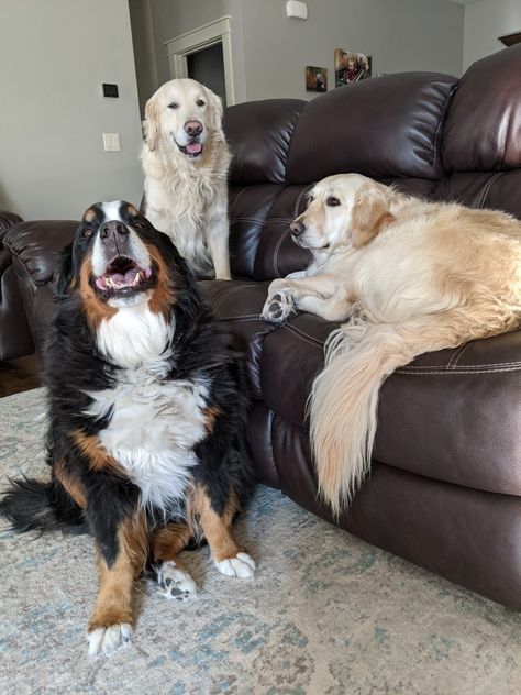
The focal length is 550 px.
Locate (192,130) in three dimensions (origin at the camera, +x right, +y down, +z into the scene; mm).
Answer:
(-288, -925, 2344)

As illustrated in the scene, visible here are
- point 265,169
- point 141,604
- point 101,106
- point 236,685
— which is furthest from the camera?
point 101,106

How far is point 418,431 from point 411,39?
6760 millimetres

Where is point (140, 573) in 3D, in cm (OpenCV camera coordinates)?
(-30, 57, 138)

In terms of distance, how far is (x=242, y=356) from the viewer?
1521 mm

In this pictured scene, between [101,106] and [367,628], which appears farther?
[101,106]

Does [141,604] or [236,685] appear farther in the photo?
[141,604]

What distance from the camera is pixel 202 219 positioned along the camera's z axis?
249 centimetres

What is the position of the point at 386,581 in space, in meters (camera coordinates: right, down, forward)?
(0.30, 0.56, 1.31)

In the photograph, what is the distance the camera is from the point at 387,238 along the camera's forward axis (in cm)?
172

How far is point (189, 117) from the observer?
2.35m

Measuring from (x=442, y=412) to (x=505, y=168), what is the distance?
3.99 ft

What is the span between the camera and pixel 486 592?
1.14 metres

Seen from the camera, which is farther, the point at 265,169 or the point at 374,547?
the point at 265,169

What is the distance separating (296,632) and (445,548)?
0.37 metres

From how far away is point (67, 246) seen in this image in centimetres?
138

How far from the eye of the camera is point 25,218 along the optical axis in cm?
383

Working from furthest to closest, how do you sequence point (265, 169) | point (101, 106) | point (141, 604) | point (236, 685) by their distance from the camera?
point (101, 106)
point (265, 169)
point (141, 604)
point (236, 685)

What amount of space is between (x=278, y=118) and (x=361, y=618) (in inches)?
88.2

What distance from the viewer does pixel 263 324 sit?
1.57 metres

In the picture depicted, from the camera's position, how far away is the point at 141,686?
3.51ft

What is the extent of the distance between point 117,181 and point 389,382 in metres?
3.59

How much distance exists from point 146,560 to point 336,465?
1.79 feet
